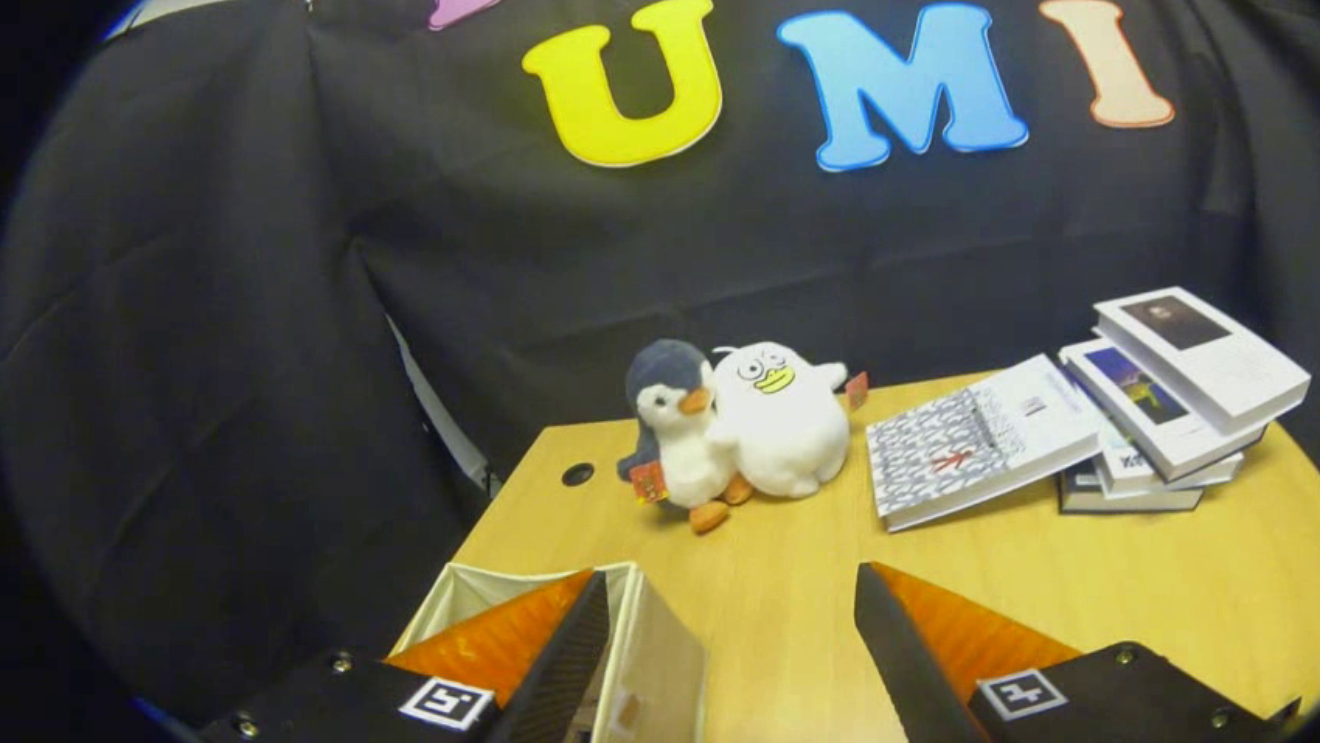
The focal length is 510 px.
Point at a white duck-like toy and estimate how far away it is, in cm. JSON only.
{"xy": [781, 418], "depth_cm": 55.5}
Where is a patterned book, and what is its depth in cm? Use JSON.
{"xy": [988, 439], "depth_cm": 49.4}
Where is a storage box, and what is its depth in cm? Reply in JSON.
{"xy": [629, 703], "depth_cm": 26.3}
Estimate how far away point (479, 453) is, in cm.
113.0
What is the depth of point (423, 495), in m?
0.95
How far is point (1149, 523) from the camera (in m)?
0.38
